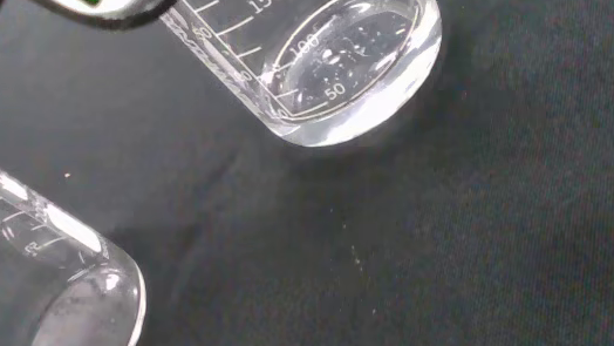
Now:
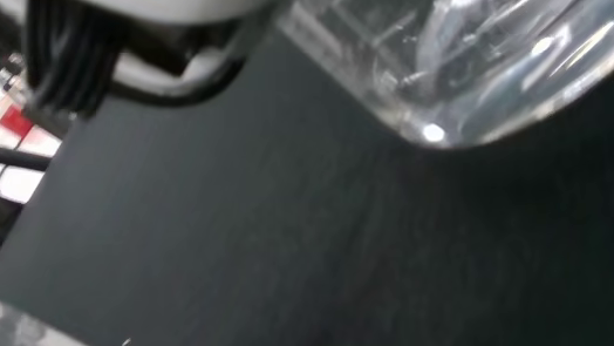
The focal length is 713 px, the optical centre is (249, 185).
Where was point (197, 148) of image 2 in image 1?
[136, 29]
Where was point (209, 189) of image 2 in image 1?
[141, 76]
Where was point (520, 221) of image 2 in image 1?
[298, 201]
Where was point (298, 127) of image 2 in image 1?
hidden
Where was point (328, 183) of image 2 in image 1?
[219, 122]
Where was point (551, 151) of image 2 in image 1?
[323, 169]
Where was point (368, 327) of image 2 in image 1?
[216, 229]
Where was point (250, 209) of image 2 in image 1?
[167, 113]
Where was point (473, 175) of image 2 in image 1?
[289, 163]
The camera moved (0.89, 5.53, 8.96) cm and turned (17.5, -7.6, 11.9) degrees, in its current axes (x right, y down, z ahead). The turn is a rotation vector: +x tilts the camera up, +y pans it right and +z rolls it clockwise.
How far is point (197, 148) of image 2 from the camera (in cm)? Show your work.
Match in image 1: (136, 29)
Lens distortion: small
Without the rotation = (136, 29) rotated by (-17.5, 7.6, -11.9) degrees = (226, 265)
Parallax in y = 265 − 148 = 117 px
Pixels from centre = 265 − 185 = 80 px
Depth = (focal length × move down − pixels from centre × move ahead) / parallax = (713 × 5.53 − 80 × 8.96) / 117 = (3942.89 − 716.8) / 117 = 3226.09 / 117 = 27.6 cm
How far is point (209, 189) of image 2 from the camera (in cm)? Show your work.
Match in image 1: (141, 76)
Lens distortion: small
Without the rotation = (141, 76) rotated by (-17.5, 7.6, -11.9) degrees = (239, 309)
Parallax in y = 309 − 189 = 120 px
Pixels from centre = 309 − 185 = 124 px
Depth = (focal length × move down − pixels from centre × move ahead) / parallax = (713 × 5.53 − 124 × 8.96) / 120 = (3942.89 − 1111.04) / 120 = 2831.85 / 120 = 23.6 cm
